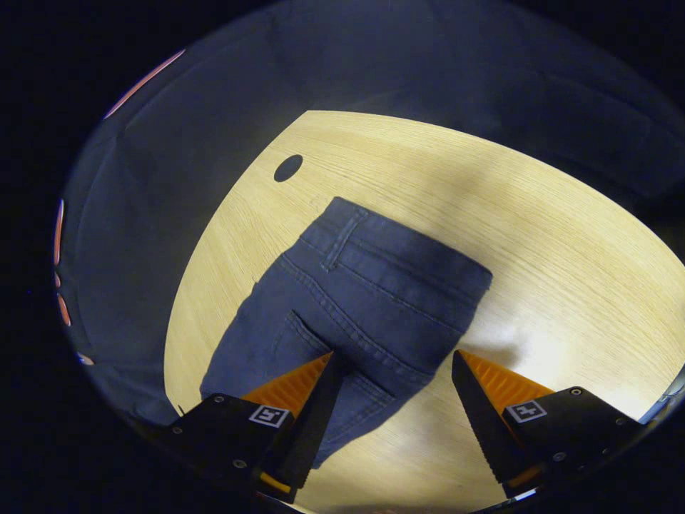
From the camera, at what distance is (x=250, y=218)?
0.341 metres

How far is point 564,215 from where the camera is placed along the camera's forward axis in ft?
0.422

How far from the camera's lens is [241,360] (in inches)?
9.19

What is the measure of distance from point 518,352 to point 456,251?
4.21 inches

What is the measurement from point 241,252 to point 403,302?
0.258 m

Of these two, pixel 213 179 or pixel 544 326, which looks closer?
pixel 544 326

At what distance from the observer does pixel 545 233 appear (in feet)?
0.444

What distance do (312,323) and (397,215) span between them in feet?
0.460

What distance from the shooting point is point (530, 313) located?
0.125 metres

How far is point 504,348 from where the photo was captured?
126 mm

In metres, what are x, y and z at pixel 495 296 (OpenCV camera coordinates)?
(0.116, 0.035, 0.144)

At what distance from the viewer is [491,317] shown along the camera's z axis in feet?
0.460

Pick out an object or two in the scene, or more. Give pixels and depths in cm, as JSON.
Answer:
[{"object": "light wooden table", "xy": [559, 235], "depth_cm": 12.8}]

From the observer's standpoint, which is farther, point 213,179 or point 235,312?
point 213,179

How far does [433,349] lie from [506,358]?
0.199 feet

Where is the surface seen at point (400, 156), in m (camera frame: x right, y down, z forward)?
(0.063, -0.135, 0.239)

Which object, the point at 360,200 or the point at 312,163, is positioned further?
the point at 312,163

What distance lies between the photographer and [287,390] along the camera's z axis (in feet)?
0.317
